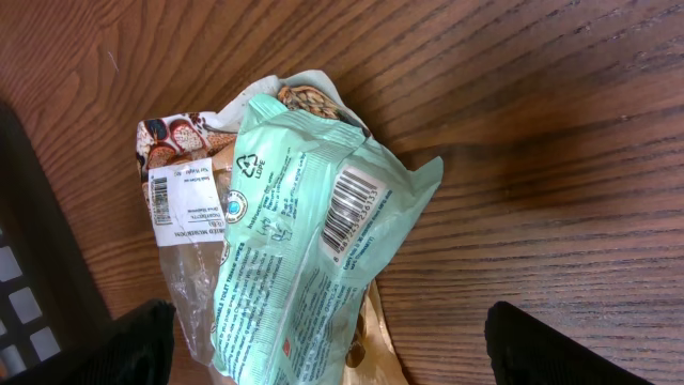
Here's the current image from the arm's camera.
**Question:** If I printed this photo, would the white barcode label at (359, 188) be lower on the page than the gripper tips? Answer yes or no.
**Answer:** no

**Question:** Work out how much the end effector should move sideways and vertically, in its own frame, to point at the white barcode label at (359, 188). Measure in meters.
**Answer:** 0.006 meters to the right / 0.026 meters up

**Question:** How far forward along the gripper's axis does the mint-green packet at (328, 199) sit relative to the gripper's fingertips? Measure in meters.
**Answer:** approximately 0.032 meters

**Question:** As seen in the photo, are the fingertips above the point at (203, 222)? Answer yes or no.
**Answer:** no

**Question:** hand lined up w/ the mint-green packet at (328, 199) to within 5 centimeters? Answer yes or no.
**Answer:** yes

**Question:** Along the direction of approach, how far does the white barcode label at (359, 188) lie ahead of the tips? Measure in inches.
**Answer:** approximately 1.1 inches

